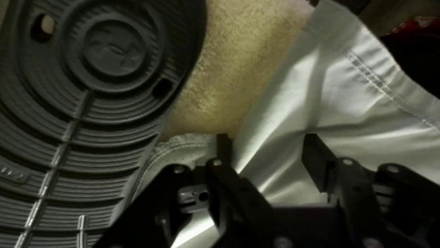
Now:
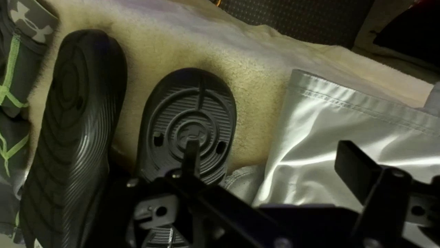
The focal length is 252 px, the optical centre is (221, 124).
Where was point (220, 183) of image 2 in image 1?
[143, 148]
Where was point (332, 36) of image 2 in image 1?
hidden
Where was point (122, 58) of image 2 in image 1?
out of view
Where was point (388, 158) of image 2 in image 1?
hidden
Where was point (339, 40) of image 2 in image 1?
hidden
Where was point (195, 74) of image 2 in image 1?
out of view
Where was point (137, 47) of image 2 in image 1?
out of view
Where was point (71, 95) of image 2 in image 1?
out of view
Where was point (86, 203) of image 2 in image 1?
out of view
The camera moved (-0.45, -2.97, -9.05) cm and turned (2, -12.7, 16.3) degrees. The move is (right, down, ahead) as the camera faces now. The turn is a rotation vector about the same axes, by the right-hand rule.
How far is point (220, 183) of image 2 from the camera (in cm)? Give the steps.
In image 1: (143, 148)
Lens distortion: small
With the camera's turn undone = (143, 148) rotated by (-2, 12.7, -16.3) degrees = (211, 168)
Disparity in y = 168 - 183 = -15 px
Pixels from centre = 168 - 124 = 44 px
Depth = (focal length * move down - pixels from centre * move ahead) / disparity = (252 * (-2.97) - 44 * (-9.05)) / (-15) = (-748.44 - (-398.2)) / (-15) = -350.24 / (-15) = 23.3 cm
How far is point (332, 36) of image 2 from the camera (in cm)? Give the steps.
In image 1: hidden, so can't triangulate
Depth by eye ~ 113.5 cm
